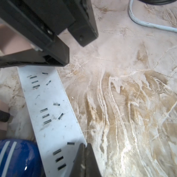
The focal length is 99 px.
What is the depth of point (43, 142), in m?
0.10
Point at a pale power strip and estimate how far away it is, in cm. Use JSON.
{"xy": [50, 115], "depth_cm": 10.8}
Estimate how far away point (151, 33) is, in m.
0.23
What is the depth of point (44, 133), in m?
0.10
